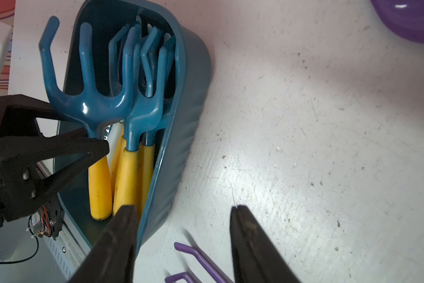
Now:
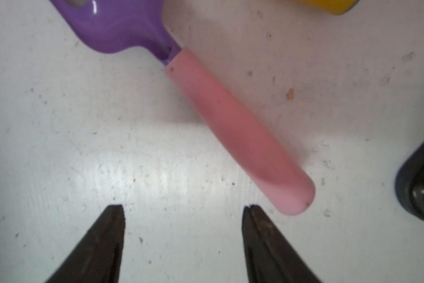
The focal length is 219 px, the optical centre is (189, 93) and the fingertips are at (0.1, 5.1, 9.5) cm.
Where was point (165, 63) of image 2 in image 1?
out of view
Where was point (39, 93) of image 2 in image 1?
[304, 58]
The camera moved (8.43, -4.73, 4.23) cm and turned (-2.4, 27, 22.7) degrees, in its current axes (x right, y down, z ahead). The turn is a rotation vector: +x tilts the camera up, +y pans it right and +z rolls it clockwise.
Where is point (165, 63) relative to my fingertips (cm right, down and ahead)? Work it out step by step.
In image 1: out of view, so can't triangulate
Estimated depth ≈ 11.8 cm
Right of the camera = (x − centre x) × depth / focal length = (165 − 189) × 11.8 / 219 = -1.3 cm
Down from the camera = (y − centre y) × depth / focal length = (63 − 93) × 11.8 / 219 = -1.6 cm
Offset = (right, down, depth) − fingertips = (-1.3, -1.6, 11.8) − (0.1, 5.1, 9.5) = (-1.4, -6.7, 2.3) cm
Between the fingers? no
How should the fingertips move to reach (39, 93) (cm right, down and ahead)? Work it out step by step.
In image 1: (304, 58)
Lens distortion: small
Corrected for the turn = (304, 58) rotated by (2.4, -27, -22.7) degrees = (173, 34)
Disparity in x = 173 − 39 = 134 px
Pixels from centre = 173 − 189 = -16 px
Depth = (focal length × move right − pixels from centre × move ahead) / disparity = (219 × 8.43 − (-16) × 4.23) / 134 = (1846.17 − (-67.68)) / 134 = 1913.85 / 134 = 14.3 cm
Right of the camera = (x − centre x) × depth / focal length = (39 − 189) × 14.3 / 219 = -9.8 cm
Down from the camera = (y − centre y) × depth / focal length = (93 − 93) × 14.3 / 219 = 0.0 cm
Offset = (right, down, depth) − fingertips = (-9.8, 0.0, 14.3) − (0.1, 5.1, 9.5) = (-9.9, -5.1, 4.8) cm
Between the fingers? no
